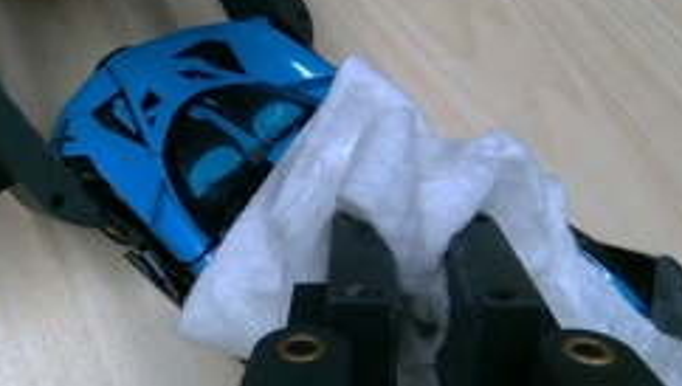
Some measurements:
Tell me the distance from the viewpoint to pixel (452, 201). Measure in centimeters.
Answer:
8.3 centimeters
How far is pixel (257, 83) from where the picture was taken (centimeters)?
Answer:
14.8 centimeters
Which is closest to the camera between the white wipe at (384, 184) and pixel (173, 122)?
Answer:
the white wipe at (384, 184)
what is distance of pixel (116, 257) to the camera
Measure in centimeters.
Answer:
14.5 centimeters
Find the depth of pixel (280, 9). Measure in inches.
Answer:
6.4 inches
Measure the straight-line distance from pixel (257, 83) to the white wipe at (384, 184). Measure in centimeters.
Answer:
7.6 centimeters
